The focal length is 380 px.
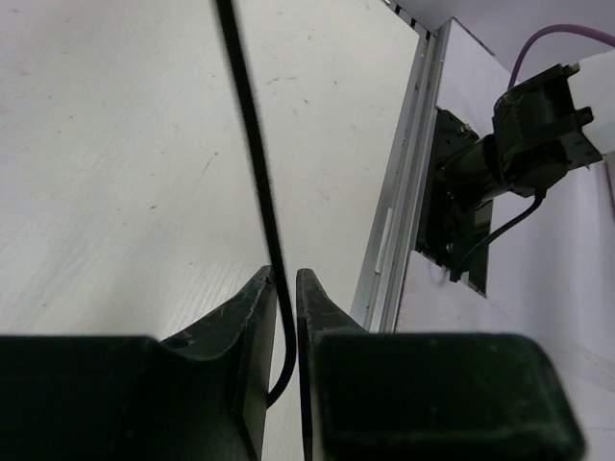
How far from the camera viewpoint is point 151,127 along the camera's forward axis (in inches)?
10.80

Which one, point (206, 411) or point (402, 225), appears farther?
point (402, 225)

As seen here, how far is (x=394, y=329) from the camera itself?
1.075 feet

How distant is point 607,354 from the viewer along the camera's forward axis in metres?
0.502

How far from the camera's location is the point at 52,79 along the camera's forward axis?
250 mm

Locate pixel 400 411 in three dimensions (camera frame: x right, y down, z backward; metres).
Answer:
(0.008, 0.014, -0.031)

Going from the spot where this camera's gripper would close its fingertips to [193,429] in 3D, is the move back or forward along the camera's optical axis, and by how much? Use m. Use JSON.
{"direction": "back", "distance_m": 0.095}

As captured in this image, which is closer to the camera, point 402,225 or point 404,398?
point 404,398

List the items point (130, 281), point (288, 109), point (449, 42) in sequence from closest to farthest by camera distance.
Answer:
point (130, 281) < point (288, 109) < point (449, 42)

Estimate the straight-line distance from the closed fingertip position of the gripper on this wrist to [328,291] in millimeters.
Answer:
164

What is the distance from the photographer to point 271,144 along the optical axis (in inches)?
12.75

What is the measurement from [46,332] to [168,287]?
70 mm

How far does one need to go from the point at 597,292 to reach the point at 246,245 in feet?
1.768

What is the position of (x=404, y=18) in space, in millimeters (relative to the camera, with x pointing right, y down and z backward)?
(147, -306, -530)

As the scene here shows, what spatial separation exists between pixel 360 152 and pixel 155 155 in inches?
7.80

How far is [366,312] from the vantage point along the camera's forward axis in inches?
12.68

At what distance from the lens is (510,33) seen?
0.548m

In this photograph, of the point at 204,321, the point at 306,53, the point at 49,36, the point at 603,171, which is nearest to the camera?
the point at 204,321

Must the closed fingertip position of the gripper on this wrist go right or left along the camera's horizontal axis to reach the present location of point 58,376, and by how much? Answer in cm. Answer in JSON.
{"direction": "left", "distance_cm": 1.6}

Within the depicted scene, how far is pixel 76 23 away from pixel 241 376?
305 mm

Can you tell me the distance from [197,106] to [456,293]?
1.001 feet

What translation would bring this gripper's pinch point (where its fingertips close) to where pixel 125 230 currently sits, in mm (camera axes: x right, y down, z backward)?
(-108, -19, -95)

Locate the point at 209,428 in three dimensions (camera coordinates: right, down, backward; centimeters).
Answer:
(-1.5, 3.1, -6.0)

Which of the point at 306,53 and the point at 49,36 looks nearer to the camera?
the point at 49,36

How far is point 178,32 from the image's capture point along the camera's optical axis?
1.021 ft

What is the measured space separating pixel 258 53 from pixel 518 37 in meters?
0.432

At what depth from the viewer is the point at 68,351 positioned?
34 millimetres
